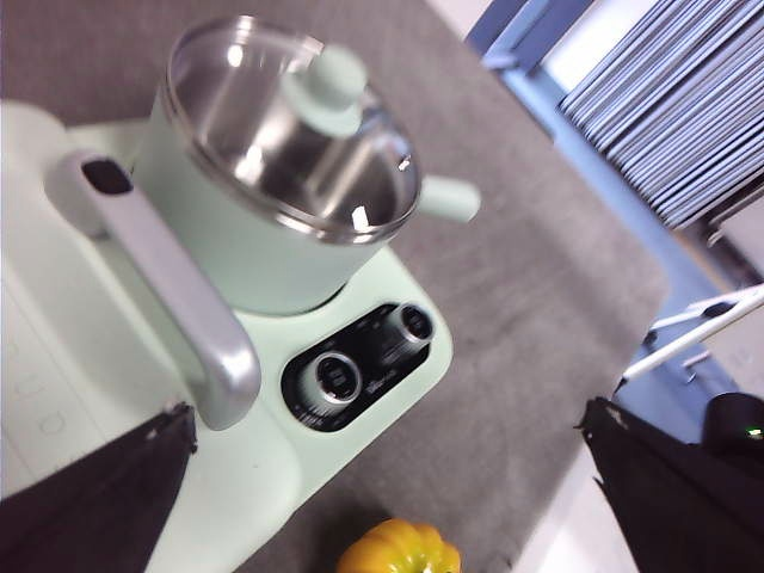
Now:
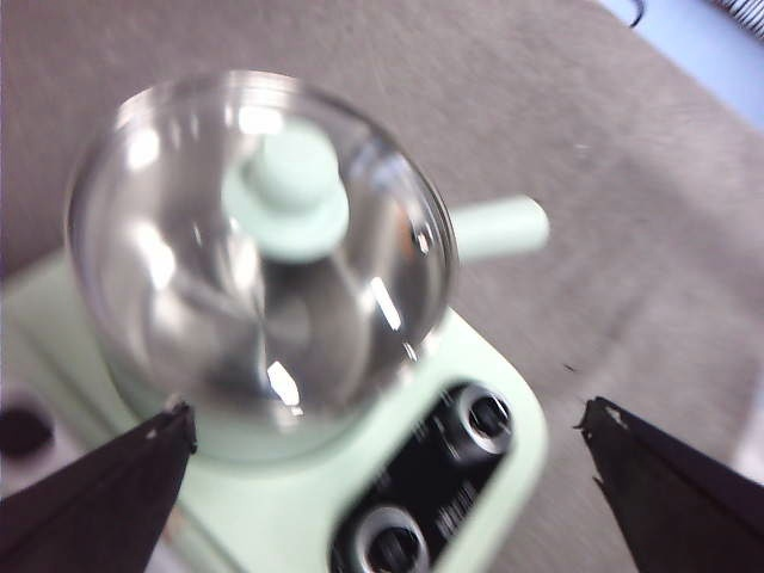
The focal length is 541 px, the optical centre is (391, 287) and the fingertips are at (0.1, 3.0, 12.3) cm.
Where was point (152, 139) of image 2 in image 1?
[239, 52]
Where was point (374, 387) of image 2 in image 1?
[341, 233]
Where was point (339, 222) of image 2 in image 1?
[351, 128]
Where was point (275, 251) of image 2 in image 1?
[307, 118]
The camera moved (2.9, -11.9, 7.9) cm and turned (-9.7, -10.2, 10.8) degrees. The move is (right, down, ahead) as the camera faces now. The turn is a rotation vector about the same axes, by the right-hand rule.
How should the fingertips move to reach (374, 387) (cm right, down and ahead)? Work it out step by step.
In image 1: (341, 233)
Lens distortion: small
Corrected for the turn = (341, 233) rotated by (9.7, 10.2, -10.8) degrees = (419, 140)
Shift in y = 140 - 387 = -247 px
Pixels from centre = 140 - 287 = -147 px
Depth = (focal length · move down - pixels from centre · move ahead) / shift = (541 · (-11.9) - (-147) · 7.9) / (-247) = (-6437.9 - (-1161.3)) / (-247) = -5276.6 / (-247) = 21.4 cm
Right of the camera = (x - centre x) · depth / focal length = (374 - 391) · 21.4 / 541 = -0.7 cm
Down from the camera = (y - centre y) · depth / focal length = (387 - 287) · 21.4 / 541 = 4.0 cm
From the fingertips = (right, down, depth) - fingertips = (-0.7, 4.0, 21.4) - (0.1, 3.0, 12.3) = (-0.8, 1.0, 9.1) cm
Would closing now pinch that exact spot? no
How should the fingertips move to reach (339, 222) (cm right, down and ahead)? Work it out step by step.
In image 1: (351, 128)
Lens distortion: small
Corrected for the turn = (351, 128) rotated by (9.7, 10.2, -10.8) degrees = (408, 25)
Shift in y = 25 - 222 = -197 px
Pixels from centre = 25 - 287 = -262 px
Depth = (focal length · move down - pixels from centre · move ahead) / shift = (541 · (-11.9) - (-262) · 7.9) / (-197) = (-6437.9 - (-2069.8)) / (-197) = -4368.1 / (-197) = 22.2 cm
Right of the camera = (x - centre x) · depth / focal length = (339 - 391) · 22.2 / 541 = -2.1 cm
Down from the camera = (y - centre y) · depth / focal length = (222 - 287) · 22.2 / 541 = -2.7 cm
From the fingertips = (right, down, depth) - fingertips = (-2.1, -2.7, 22.2) - (0.1, 3.0, 12.3) = (-2.2, -5.7, 9.9) cm
Would closing now pinch that exact spot? no
